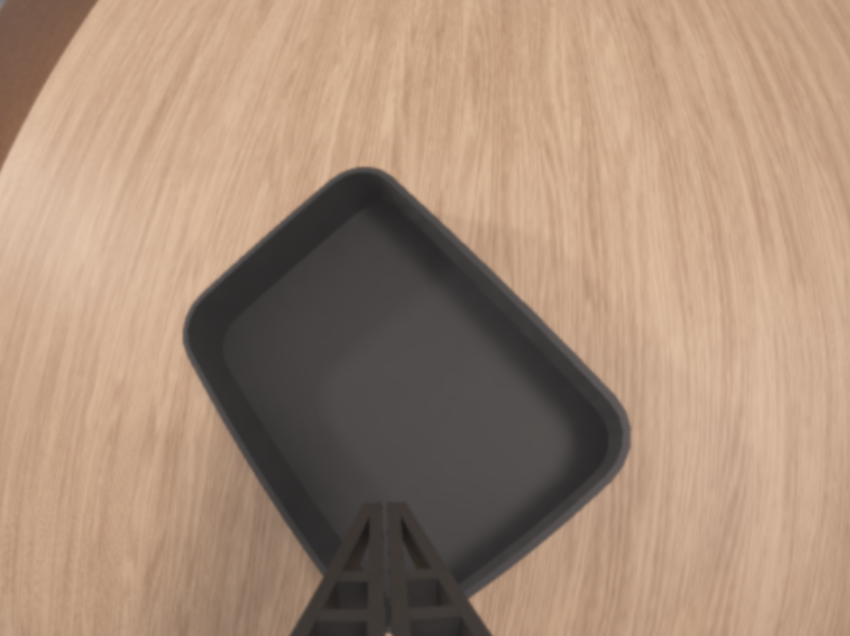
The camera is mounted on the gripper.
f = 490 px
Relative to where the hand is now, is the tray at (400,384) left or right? right
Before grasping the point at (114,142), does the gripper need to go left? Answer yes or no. yes
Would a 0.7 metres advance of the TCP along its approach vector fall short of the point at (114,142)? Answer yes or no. no
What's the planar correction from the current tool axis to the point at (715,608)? right 0.166 metres, then down 0.116 metres
